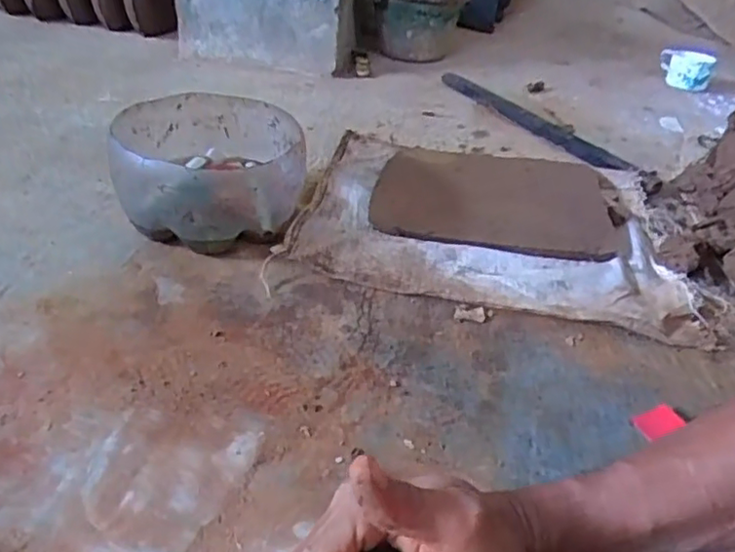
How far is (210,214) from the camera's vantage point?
2.299 feet

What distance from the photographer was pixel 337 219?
84.8 cm

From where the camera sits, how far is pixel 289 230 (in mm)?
803

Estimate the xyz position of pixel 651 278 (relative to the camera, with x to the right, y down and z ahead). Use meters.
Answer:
(0.370, 0.003, 0.809)

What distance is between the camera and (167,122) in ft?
2.811

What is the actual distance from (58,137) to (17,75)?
0.278 meters

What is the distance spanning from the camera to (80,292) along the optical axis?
0.685 metres

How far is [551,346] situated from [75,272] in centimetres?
54.8

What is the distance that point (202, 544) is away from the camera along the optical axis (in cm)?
47.1

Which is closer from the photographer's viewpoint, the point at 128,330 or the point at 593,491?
the point at 593,491

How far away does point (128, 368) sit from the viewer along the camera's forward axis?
1.970 ft

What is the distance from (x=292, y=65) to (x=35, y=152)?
23.10 inches

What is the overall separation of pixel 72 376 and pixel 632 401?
0.554 meters

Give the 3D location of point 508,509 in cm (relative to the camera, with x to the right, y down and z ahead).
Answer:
(7.2, 12.0, 31.9)

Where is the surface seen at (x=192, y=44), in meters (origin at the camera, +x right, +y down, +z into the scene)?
(-0.384, -0.508, 1.361)

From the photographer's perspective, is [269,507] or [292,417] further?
[292,417]

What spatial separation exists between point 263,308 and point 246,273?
0.066m

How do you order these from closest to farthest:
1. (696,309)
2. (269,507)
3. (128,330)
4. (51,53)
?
(269,507) < (128,330) < (696,309) < (51,53)

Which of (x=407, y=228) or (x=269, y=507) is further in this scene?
(x=407, y=228)

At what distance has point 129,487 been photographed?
0.502m

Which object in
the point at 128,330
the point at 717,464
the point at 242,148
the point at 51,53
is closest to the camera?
the point at 717,464

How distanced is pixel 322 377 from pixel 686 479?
0.367 m

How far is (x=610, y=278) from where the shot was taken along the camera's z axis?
2.600 feet
